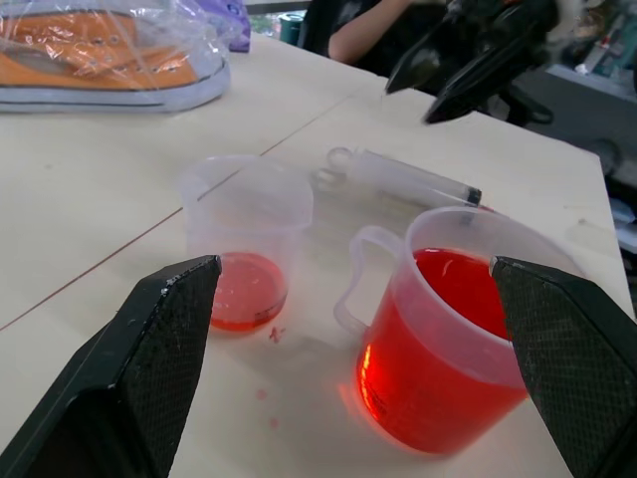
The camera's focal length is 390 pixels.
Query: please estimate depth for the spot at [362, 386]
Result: 22.6cm
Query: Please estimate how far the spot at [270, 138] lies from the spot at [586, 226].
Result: 37.2cm
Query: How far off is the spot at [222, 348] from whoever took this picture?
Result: 23.7cm
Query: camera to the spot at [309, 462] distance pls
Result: 19.5cm
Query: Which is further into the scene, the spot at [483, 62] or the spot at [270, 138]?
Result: the spot at [270, 138]
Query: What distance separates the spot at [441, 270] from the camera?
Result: 21.7cm
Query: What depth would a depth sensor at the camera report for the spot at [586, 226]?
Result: 43.8cm
